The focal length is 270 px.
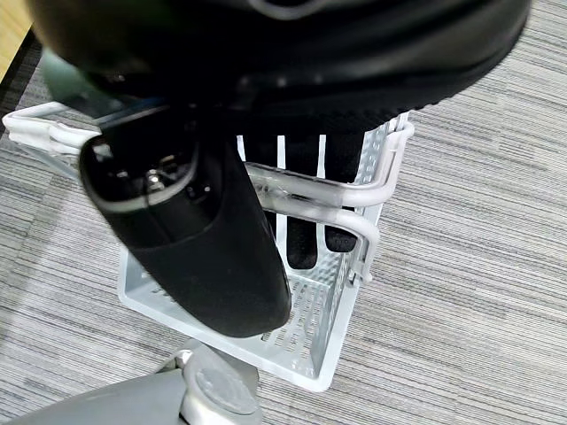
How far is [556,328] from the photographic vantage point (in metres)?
0.556

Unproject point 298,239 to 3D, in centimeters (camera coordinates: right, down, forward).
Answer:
(0.7, 0.9, 13.1)

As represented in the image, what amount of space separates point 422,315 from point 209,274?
0.620 meters

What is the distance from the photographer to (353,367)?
0.550m

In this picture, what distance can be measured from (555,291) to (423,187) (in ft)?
1.156

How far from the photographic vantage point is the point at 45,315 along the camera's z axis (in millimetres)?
564

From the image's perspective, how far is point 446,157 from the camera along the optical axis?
634 millimetres

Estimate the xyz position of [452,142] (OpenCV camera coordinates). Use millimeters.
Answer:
(401, -188, 640)

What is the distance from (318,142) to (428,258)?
1.908ft

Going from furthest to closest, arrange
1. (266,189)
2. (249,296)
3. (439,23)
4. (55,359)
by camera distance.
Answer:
(55,359)
(266,189)
(249,296)
(439,23)

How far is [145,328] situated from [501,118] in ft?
3.117

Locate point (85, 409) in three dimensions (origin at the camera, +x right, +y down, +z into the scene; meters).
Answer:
(-0.085, 0.081, 0.113)

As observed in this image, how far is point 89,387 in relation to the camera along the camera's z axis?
53.9 cm

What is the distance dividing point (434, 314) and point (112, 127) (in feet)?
2.169

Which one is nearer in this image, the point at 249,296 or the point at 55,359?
the point at 249,296

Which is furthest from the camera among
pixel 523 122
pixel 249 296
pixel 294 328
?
pixel 523 122

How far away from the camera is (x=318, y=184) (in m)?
0.095

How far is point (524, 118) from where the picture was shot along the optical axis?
65.0 centimetres

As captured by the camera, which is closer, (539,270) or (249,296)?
(249,296)

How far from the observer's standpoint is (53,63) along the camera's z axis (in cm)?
4.5

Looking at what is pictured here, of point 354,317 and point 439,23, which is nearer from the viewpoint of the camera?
point 439,23

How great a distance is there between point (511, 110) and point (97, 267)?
40.74 inches

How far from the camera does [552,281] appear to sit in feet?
1.889
